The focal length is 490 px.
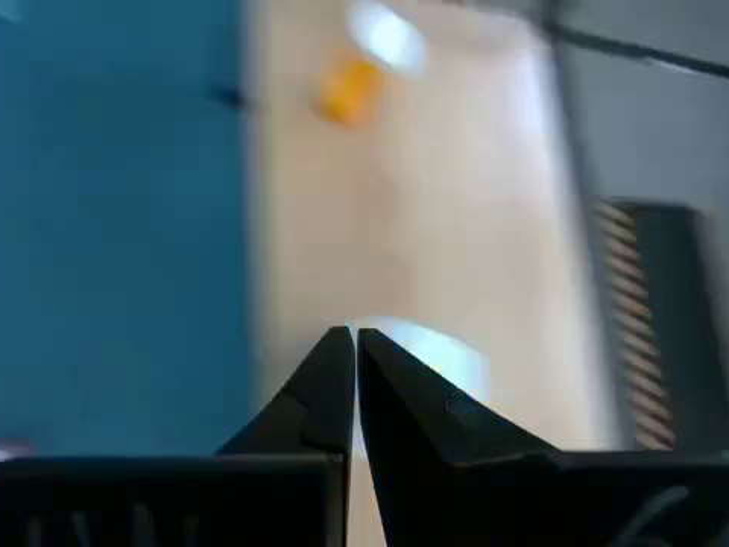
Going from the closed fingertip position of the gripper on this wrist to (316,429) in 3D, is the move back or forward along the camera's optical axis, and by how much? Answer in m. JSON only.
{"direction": "back", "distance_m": 0.047}

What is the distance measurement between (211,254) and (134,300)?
0.215ft

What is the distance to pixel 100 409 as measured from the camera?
0.318m

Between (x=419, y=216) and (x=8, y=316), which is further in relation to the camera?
(x=8, y=316)

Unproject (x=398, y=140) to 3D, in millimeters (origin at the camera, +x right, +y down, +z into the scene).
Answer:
(19, -75, 279)

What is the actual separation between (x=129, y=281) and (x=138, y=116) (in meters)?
0.132

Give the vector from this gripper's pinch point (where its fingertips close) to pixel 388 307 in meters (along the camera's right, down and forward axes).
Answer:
(0.012, 0.000, 0.145)

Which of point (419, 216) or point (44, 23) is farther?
point (44, 23)

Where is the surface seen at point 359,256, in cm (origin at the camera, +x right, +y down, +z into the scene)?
(-0.3, -0.9, 25.4)

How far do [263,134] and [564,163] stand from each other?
19.6 cm

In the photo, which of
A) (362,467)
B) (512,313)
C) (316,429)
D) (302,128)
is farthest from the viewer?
(512,313)

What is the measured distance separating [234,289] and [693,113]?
1.829 metres

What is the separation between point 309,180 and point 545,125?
6.64 inches

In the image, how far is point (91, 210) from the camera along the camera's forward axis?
0.341 meters

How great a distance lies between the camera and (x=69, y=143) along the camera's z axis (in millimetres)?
343

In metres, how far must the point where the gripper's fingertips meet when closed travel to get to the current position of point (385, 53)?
0.151

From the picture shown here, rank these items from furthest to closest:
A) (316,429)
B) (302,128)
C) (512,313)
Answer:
(512,313) > (302,128) > (316,429)

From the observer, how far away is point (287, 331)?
231 mm

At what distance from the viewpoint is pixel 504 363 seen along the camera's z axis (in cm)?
27.6

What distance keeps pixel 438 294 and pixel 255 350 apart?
16.4cm

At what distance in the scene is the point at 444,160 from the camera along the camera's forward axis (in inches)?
11.35

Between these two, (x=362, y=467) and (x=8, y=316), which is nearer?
(x=362, y=467)

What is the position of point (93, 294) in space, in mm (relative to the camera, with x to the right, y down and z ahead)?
(-191, 14, 330)

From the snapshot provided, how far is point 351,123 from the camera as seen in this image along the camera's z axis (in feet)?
0.881

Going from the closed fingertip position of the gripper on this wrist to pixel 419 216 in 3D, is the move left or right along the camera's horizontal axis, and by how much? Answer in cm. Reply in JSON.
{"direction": "right", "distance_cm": 3.0}

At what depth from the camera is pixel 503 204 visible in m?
0.299

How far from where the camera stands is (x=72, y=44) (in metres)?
0.358
